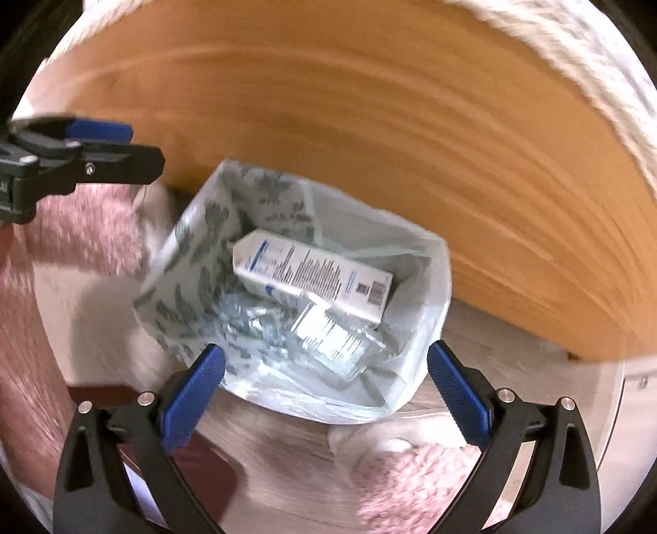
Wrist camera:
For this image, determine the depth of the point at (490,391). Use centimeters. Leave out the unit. 6.6
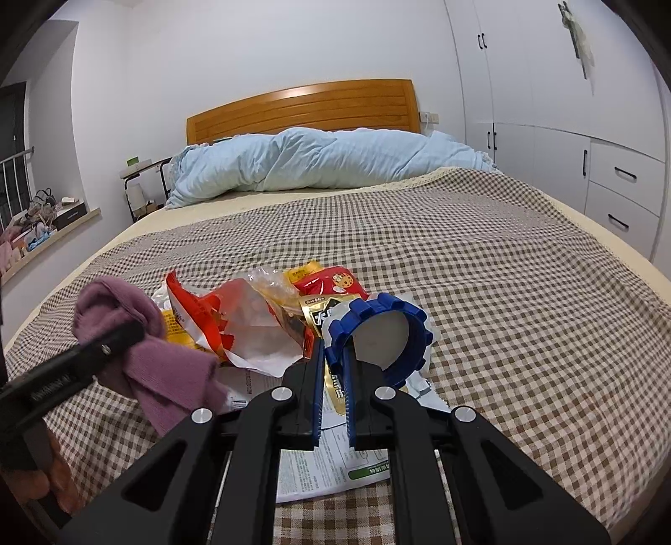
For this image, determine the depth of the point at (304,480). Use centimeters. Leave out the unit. 12.1
